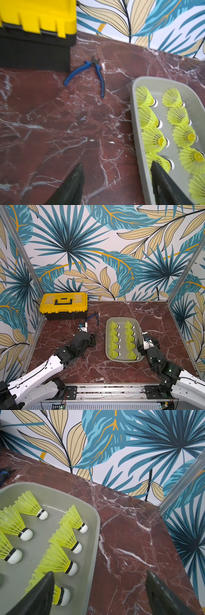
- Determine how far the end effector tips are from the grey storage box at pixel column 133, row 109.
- 0.220 m
